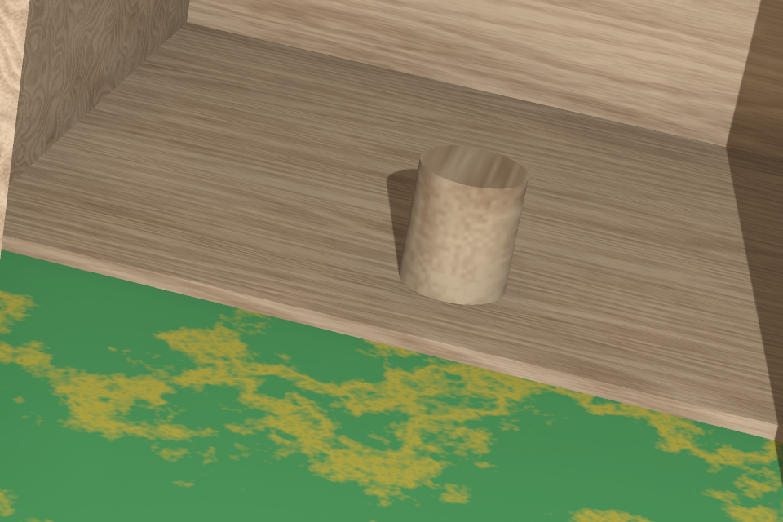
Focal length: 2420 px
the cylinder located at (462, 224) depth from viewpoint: 89.3 centimetres.
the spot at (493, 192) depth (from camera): 88.9 centimetres.
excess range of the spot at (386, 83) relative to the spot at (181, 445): 34.3 centimetres.
